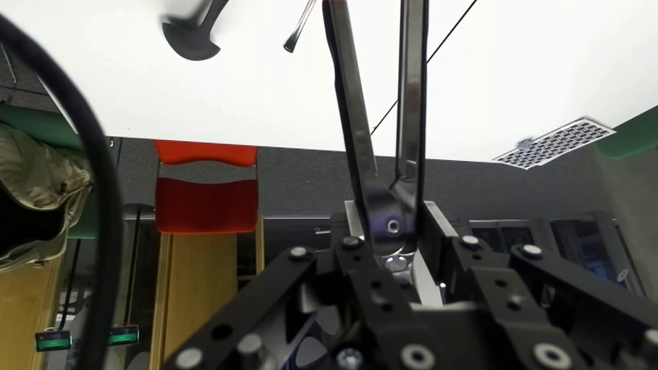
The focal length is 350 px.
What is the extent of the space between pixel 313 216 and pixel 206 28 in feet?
11.91

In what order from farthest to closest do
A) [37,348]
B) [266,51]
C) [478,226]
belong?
[478,226] → [37,348] → [266,51]

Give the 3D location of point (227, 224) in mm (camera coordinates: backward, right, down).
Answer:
(-1716, -469, 194)

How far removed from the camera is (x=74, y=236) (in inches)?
62.65

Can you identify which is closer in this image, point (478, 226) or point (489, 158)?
point (489, 158)

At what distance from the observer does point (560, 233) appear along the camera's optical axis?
5339 mm

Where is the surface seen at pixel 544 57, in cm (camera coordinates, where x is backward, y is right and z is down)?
(-74.8, 46.9, -27.0)

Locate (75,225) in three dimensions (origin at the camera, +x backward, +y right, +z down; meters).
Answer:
(-1.573, -1.107, 0.185)

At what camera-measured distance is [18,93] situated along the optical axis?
1.71 m

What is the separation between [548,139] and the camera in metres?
1.11

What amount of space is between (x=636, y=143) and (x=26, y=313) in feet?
14.57

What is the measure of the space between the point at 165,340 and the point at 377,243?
153.24 inches

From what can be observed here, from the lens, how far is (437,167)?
3.16 m

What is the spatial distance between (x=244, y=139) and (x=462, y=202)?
12.078 feet

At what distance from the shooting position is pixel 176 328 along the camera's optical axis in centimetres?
353.8

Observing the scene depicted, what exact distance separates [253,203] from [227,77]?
3.701 ft

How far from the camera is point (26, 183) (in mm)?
1286

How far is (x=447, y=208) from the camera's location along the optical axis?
14.215ft

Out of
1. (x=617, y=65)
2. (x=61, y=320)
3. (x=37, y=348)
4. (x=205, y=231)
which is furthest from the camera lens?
(x=61, y=320)

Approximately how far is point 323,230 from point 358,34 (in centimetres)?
401.2

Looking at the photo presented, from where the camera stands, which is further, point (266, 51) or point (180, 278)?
point (180, 278)

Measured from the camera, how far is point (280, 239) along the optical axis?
470.4 cm
